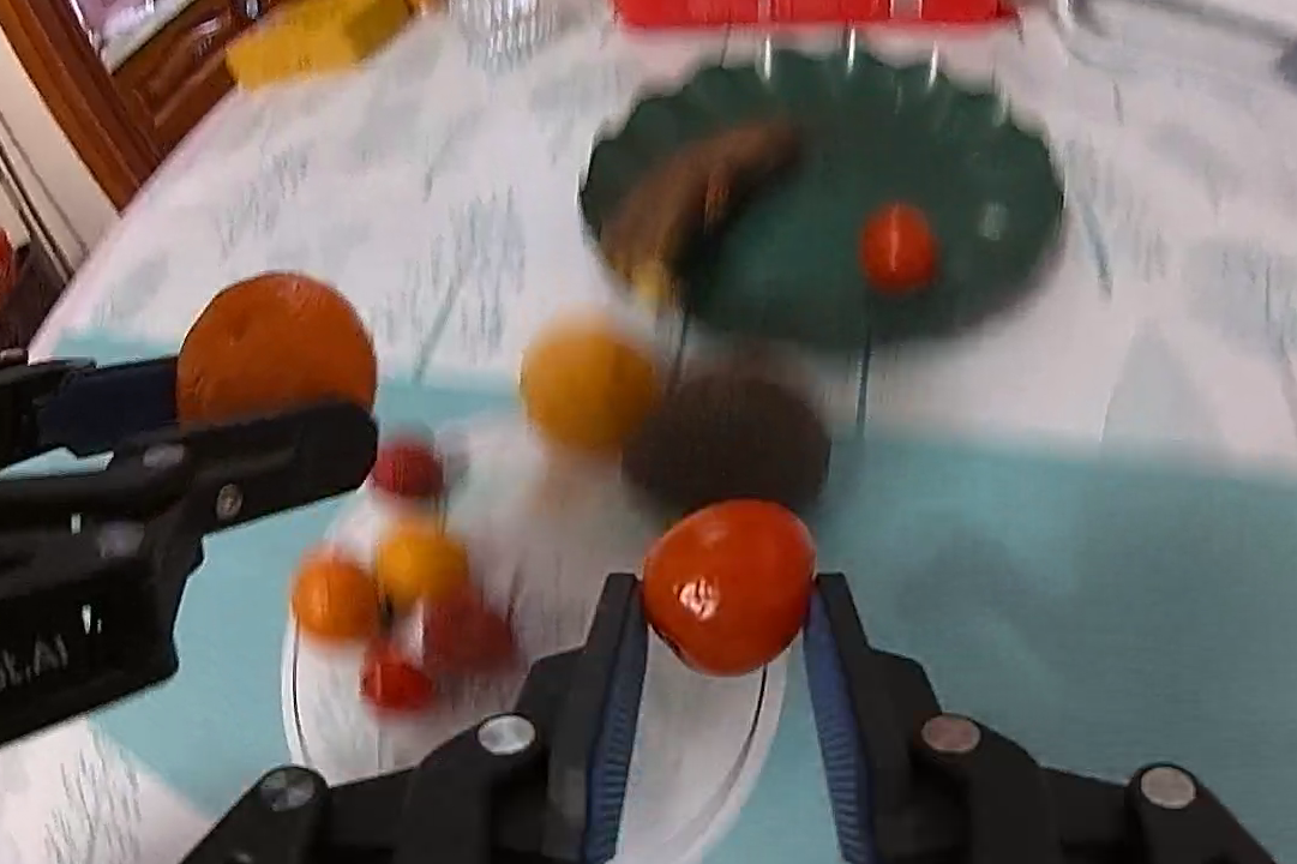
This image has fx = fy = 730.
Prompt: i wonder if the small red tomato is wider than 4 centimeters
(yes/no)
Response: no

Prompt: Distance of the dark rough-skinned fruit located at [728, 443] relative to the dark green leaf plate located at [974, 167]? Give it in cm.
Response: The segment joining the dark green leaf plate and the dark rough-skinned fruit located at [728, 443] has a length of 22.6 centimeters.

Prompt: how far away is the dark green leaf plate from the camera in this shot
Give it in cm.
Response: From the lens, the dark green leaf plate is about 35.5 centimeters away.

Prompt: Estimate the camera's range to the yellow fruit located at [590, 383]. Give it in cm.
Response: The depth of the yellow fruit located at [590, 383] is 26.3 centimeters.

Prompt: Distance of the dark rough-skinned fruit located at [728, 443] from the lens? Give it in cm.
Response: Measured from the camera, the dark rough-skinned fruit located at [728, 443] is 23.0 centimeters away.

